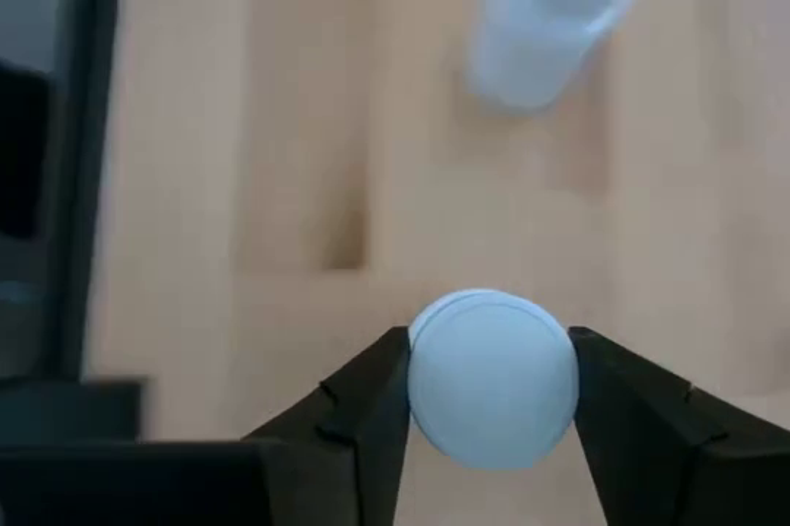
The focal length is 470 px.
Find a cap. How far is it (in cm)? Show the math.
Pixel: (411, 383)
Edge pixels: (493, 291), (493, 468)
Apparent size = 468 - 291 = 177 px
Real size ≈ 3.4 cm
Depth = focal length · real size / apparent size = 470 · 3.4 / 177 = 9.0 cm
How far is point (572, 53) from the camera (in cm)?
13.4
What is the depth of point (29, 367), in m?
0.158
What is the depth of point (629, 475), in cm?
7.5
